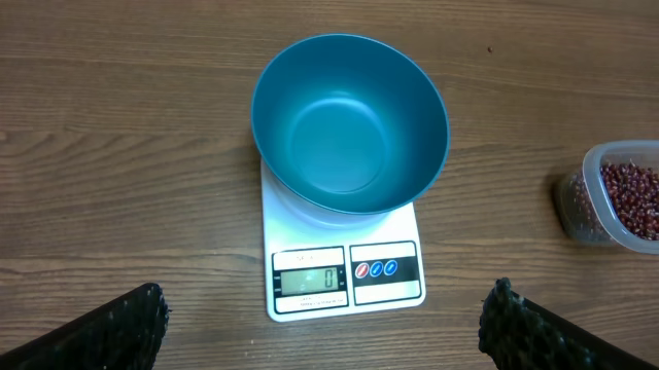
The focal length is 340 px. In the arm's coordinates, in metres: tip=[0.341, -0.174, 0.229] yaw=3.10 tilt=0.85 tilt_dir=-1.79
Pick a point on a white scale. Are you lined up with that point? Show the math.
White scale: at (344, 263)
Going straight down, the gripper lands at: (280, 312)
Offset right in the image: about 0.056 m
Offset up in the image: about 0.043 m
Image right, in the arm's axes = (cos(yaw), sin(yaw)) = (cos(3.10), sin(3.10)) = (-0.999, 0.042)
Image up, in the arm's axes = (-sin(yaw), cos(yaw)) = (-0.042, -0.999)
Move = offset right * image right + offset up * image up = 0.056 * (-0.999, 0.042) + 0.043 * (-0.042, -0.999) = (-0.058, -0.041) m
New position = tip + move = (0.341, -0.174) + (-0.058, -0.041) = (0.283, -0.215) m
Length of the move = sqrt((-0.058)^2 + (-0.041)^2) = 0.071 m
Lined up (within 0.02 m)? 0.071 >= 0.02, so no
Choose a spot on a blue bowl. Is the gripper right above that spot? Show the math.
Blue bowl: at (351, 118)
Going straight down, the gripper lands at: (280, 312)
Offset right in the image: about 0.058 m
Offset up in the image: about 0.185 m
Image right, in the arm's axes = (cos(yaw), sin(yaw)) = (cos(3.10), sin(3.10)) = (-0.999, 0.042)
Image up, in the arm's axes = (-sin(yaw), cos(yaw)) = (-0.042, -0.999)
Move = offset right * image right + offset up * image up = 0.058 * (-0.999, 0.042) + 0.185 * (-0.042, -0.999) = (-0.066, -0.182) m
New position = tip + move = (0.341, -0.174) + (-0.066, -0.182) = (0.275, -0.356) m
Length of the move = sqrt((-0.066)^2 + (-0.182)^2) = 0.194 m
Lined up (within 0.02 m)? 0.194 >= 0.02, so no
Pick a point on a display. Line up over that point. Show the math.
Display: at (312, 281)
Going straight down, the gripper lands at: (280, 312)
Offset right in the image: about 0.027 m
Offset up in the image: about 0.027 m
Image right, in the arm's axes = (cos(yaw), sin(yaw)) = (cos(3.10), sin(3.10)) = (-0.999, 0.042)
Image up, in the arm's axes = (-sin(yaw), cos(yaw)) = (-0.042, -0.999)
Move = offset right * image right + offset up * image up = 0.027 * (-0.999, 0.042) + 0.027 * (-0.042, -0.999) = (-0.028, -0.026) m
New position = tip + move = (0.341, -0.174) + (-0.028, -0.026) = (0.313, -0.200) m
Length of the move = sqrt((-0.028)^2 + (-0.026)^2) = 0.038 m
Already lined up (within 0.02 m)? 0.038 >= 0.02, so no
